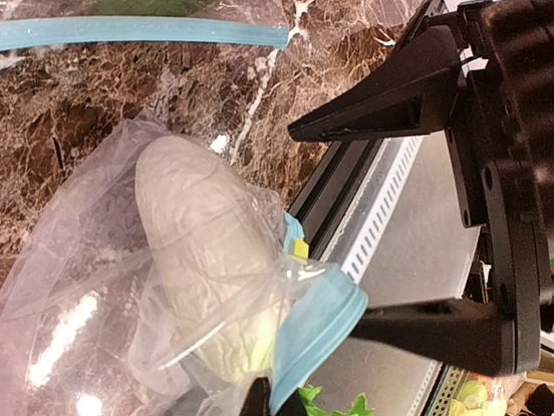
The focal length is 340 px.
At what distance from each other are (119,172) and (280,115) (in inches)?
5.22

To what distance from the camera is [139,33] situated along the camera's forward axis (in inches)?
5.80

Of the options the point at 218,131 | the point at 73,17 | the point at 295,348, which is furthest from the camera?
the point at 218,131

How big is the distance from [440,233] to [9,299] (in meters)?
0.539

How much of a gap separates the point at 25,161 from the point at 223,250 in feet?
0.372

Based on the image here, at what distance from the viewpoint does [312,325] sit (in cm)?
9.0

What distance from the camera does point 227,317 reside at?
4.58 inches

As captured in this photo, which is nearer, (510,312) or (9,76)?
(510,312)

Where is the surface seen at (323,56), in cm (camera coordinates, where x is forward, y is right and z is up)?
(29.5, 4.4, 13.9)

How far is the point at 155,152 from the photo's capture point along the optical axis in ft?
0.517

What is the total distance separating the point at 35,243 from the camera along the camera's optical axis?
0.475 ft

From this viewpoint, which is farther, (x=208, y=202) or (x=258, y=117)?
(x=258, y=117)

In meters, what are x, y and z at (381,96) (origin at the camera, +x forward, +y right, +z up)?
(0.122, 0.040, 0.042)

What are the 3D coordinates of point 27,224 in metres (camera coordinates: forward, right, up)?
(0.142, -0.125, -0.008)

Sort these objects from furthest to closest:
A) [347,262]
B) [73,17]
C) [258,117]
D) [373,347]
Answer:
[373,347] > [347,262] > [258,117] > [73,17]

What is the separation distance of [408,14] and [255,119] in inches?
14.51

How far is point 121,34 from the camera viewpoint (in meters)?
0.142

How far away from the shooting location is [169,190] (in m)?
0.142

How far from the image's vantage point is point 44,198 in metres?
0.148

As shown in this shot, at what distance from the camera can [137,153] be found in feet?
0.603

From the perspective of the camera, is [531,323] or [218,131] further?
[218,131]

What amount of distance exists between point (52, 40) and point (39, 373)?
171 millimetres

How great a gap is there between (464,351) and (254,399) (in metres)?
0.069
